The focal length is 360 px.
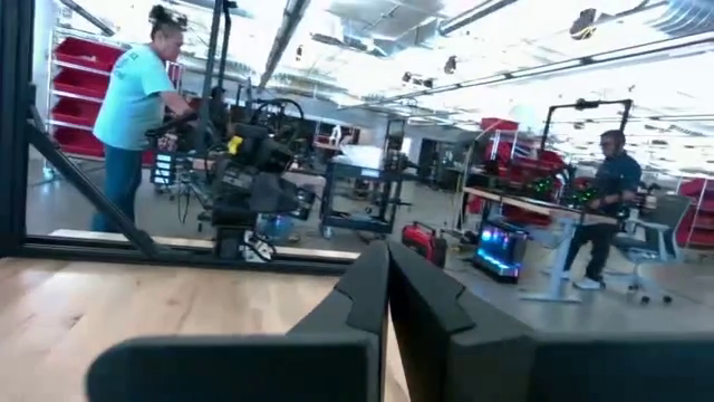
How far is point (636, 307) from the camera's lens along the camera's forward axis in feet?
11.652

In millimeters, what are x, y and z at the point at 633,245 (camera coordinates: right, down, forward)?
(3016, 471, 3871)

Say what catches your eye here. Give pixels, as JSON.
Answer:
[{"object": "teal shirt", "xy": [132, 106]}]

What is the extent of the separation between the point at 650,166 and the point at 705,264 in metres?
1.400

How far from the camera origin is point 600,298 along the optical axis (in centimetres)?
366.6

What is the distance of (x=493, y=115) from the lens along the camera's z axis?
16.245ft

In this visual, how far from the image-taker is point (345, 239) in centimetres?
354.6

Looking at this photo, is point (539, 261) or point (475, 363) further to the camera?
point (539, 261)

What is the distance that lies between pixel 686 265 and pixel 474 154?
305.8 centimetres

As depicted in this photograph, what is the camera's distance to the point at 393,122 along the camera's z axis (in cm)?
489.2

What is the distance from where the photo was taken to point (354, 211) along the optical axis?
384.7cm

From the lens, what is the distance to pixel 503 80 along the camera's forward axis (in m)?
4.739

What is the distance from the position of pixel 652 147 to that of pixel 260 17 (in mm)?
4797

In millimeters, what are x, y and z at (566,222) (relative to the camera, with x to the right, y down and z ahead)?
(2051, 205, 3480)

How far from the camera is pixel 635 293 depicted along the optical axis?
12.678 feet

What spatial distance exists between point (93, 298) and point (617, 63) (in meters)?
5.241

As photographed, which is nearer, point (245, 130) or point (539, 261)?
point (245, 130)

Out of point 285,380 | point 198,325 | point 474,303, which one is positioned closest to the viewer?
point 285,380
